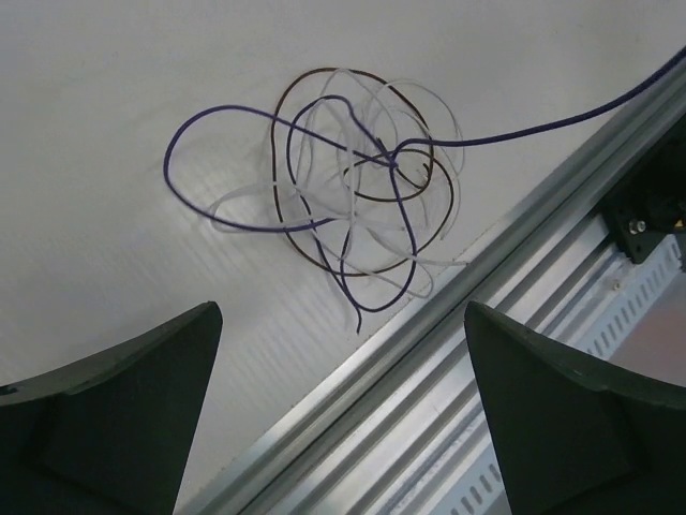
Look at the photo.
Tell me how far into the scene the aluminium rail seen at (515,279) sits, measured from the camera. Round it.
32 centimetres
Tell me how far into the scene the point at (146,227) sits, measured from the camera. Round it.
22 centimetres
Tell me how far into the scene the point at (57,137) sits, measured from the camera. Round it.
20 centimetres
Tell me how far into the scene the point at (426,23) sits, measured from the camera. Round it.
28 centimetres
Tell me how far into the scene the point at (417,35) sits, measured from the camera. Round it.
28 centimetres
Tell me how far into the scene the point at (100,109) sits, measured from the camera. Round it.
21 centimetres
